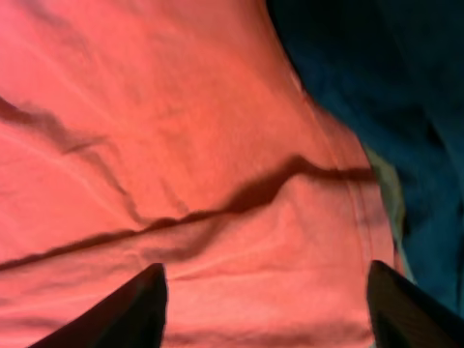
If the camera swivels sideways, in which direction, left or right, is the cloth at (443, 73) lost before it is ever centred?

left

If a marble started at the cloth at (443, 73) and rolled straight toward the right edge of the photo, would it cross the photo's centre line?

no

